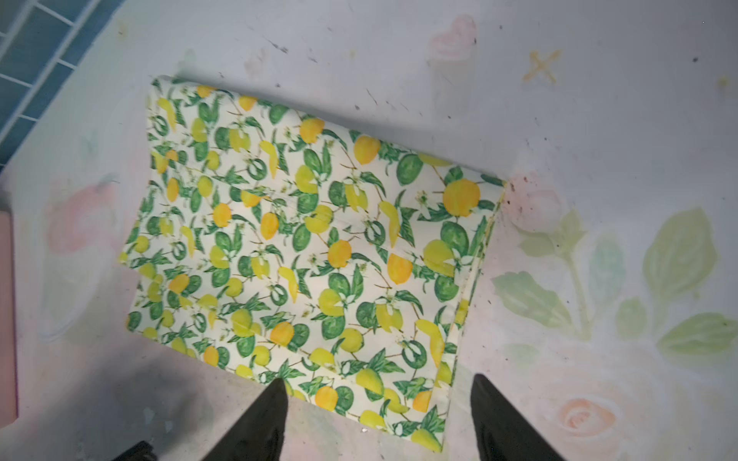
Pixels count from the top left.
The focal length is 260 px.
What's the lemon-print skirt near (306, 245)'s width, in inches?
About 9 inches.
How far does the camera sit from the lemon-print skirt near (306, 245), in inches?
9 inches from the camera.
